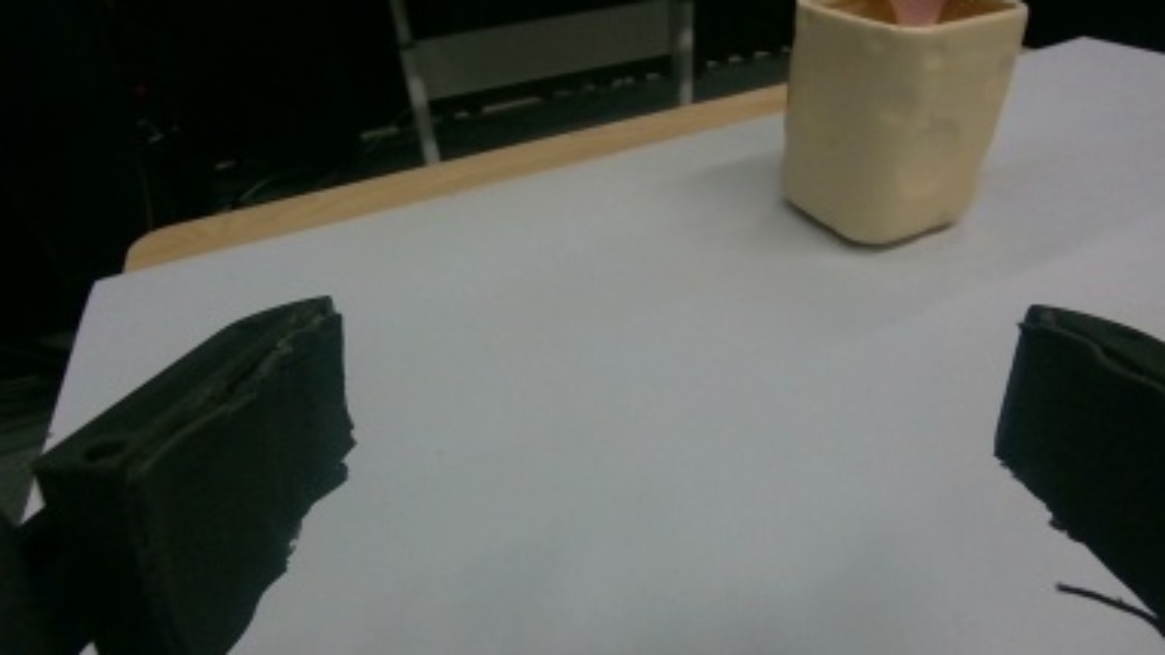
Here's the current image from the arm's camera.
| the cup width estimate | 10 cm |
| the cup depth (from camera) | 28 cm |
